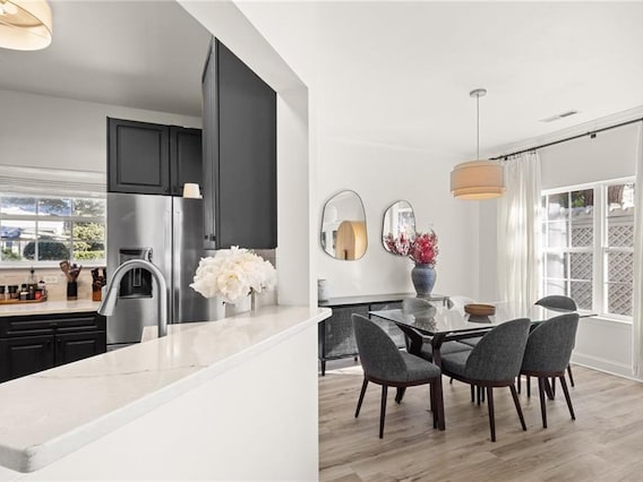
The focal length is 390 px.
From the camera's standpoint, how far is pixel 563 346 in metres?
2.87

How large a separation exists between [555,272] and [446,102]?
2570mm

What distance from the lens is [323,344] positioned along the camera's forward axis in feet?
13.2

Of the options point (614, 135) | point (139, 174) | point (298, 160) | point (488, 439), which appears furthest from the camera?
point (614, 135)

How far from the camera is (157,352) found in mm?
929

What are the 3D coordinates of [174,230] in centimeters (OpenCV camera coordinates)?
(-117, -9, 311)

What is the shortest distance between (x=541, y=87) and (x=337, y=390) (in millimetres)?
3156

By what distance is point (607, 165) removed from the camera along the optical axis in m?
4.16

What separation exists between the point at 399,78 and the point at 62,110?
9.60 ft

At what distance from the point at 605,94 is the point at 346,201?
2668 millimetres

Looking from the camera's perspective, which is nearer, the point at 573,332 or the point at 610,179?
the point at 573,332

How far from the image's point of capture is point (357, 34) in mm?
2502

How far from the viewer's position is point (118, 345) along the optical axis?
2962 mm

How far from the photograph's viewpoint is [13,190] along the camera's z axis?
3.31 meters

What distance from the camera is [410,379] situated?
8.78ft

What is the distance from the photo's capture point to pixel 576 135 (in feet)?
14.5

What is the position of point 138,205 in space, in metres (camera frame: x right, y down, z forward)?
(-1.39, -0.27, 2.98)

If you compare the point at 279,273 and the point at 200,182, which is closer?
the point at 279,273

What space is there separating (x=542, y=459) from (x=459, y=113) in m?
3.03

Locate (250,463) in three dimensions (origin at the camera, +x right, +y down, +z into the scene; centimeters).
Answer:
(-22, 69, 122)

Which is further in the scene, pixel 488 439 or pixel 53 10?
pixel 488 439

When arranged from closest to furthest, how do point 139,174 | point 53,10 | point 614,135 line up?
point 53,10, point 139,174, point 614,135

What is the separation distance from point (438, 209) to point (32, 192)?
15.3ft
